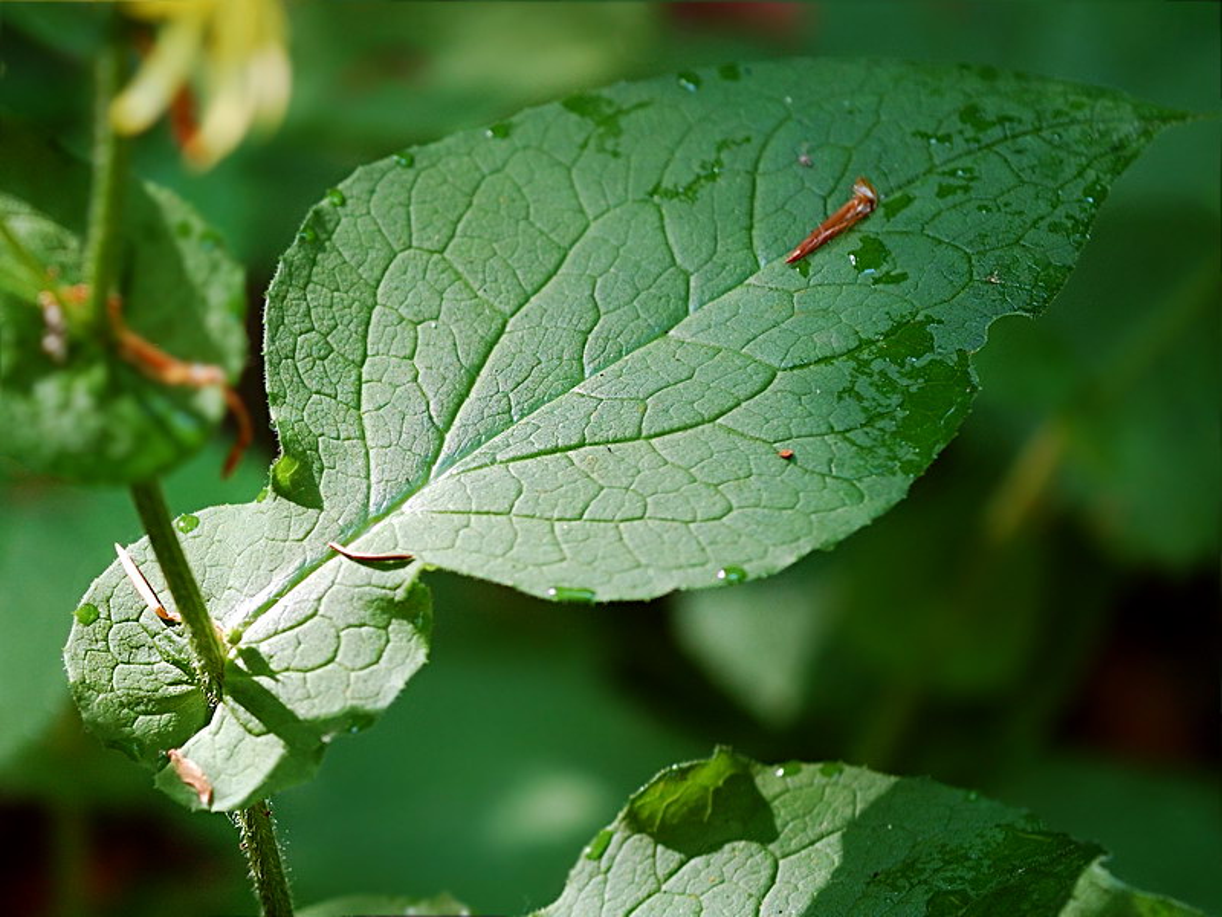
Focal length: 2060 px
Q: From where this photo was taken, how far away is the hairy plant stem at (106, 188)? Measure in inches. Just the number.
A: 6.9
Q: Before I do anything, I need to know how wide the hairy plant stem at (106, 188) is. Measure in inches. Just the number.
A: 0.1
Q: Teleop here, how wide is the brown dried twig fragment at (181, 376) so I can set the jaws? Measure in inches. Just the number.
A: 0.1
